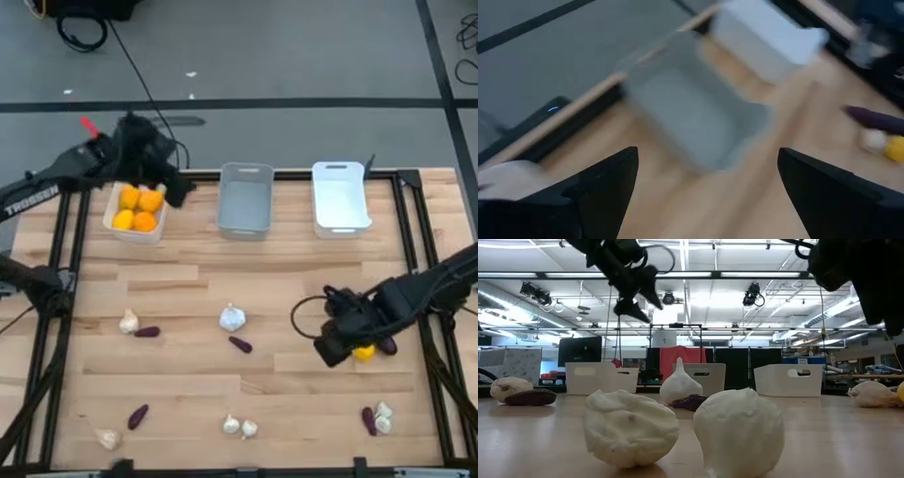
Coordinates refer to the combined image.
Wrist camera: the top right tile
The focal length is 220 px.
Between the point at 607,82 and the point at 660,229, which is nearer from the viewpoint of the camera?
the point at 660,229

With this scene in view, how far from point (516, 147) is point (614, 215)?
10.52 inches

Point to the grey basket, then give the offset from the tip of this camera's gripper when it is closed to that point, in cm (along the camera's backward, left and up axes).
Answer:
[691, 122], offset (-24.7, 1.2, 1.7)

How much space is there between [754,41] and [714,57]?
0.08 m

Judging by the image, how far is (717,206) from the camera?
31.6cm

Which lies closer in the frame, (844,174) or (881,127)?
(844,174)

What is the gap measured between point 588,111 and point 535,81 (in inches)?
43.23

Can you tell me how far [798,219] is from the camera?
341mm

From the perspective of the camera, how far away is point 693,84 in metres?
0.39

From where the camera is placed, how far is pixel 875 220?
0.06m

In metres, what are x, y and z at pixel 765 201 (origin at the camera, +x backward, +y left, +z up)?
(-0.339, -0.116, -0.126)

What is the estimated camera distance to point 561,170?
10.99 inches

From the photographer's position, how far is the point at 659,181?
12.14 inches

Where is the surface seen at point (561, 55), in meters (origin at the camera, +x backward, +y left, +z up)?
(-1.237, 0.760, 0.385)

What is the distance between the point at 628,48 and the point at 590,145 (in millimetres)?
1218

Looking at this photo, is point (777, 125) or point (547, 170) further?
point (777, 125)

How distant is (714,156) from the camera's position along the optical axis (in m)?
0.34

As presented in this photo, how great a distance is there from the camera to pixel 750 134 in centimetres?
32.9
